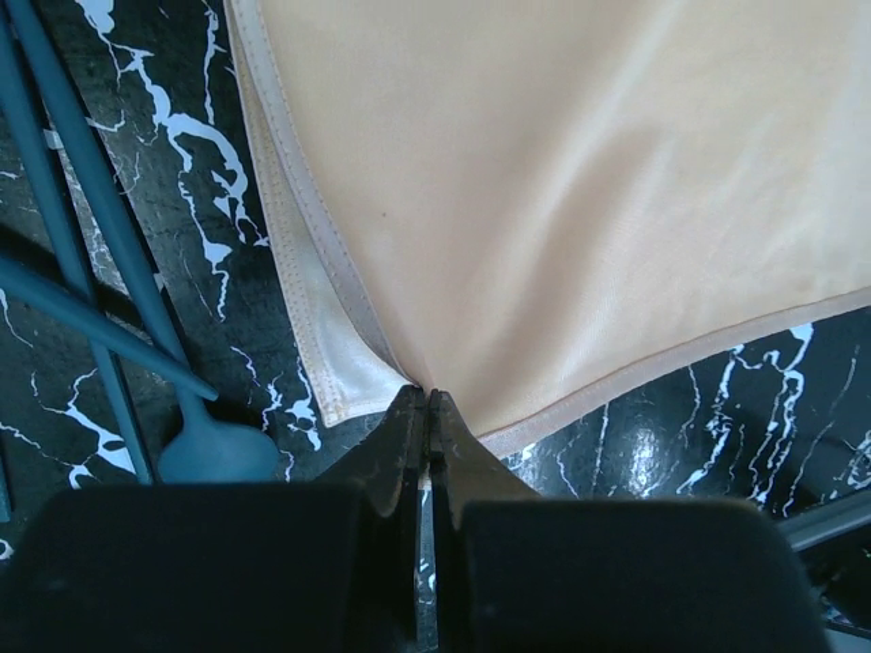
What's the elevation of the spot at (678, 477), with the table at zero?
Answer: 0.0 cm
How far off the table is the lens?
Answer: 17.4 cm
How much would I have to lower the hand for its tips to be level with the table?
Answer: 5.9 cm
